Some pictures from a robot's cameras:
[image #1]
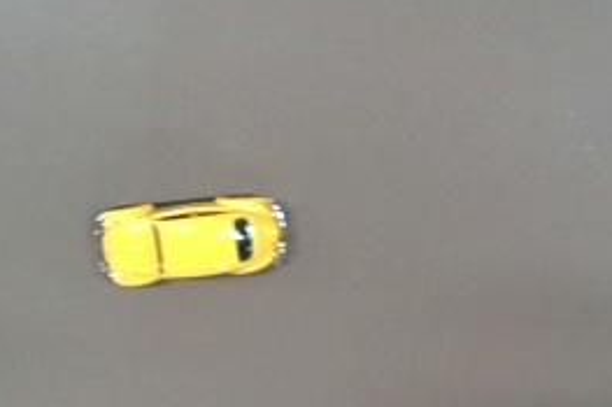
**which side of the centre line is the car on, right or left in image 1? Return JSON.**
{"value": "left"}

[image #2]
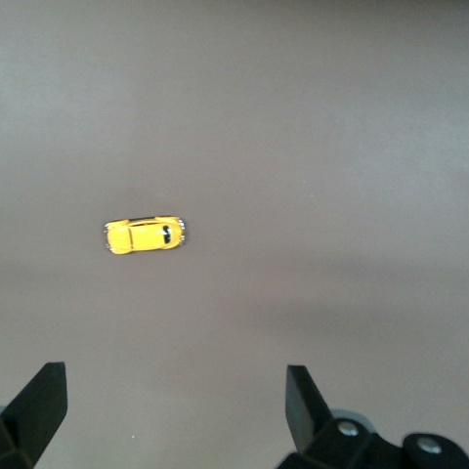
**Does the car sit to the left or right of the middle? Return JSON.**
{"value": "left"}

